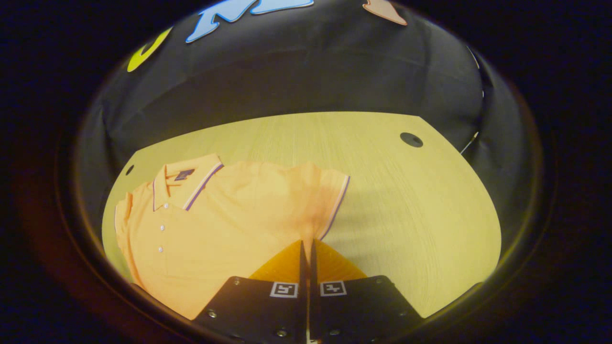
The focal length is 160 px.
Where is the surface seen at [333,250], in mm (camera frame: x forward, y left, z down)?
(114, -22, 71)

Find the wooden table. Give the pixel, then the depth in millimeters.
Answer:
[406, 200], 167 millimeters

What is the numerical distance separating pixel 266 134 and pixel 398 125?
318mm

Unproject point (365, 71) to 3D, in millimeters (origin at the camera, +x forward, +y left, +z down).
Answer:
(283, -147, -300)

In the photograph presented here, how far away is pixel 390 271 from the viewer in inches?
4.20

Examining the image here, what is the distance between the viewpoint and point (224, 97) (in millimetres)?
314

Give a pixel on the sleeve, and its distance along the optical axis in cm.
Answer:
(321, 197), 18.2 cm

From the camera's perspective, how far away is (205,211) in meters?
0.17

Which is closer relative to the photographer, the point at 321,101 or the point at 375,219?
the point at 375,219

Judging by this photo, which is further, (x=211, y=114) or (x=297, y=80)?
(x=211, y=114)

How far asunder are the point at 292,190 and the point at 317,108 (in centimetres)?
29.2

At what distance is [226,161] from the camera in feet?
0.83

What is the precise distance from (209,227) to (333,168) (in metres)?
0.19

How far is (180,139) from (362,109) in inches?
22.41

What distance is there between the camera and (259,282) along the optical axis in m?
0.06

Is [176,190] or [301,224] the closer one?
[301,224]

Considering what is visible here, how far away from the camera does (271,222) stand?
163mm

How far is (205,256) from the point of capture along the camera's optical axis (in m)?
0.12

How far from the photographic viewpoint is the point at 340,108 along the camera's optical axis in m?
0.37
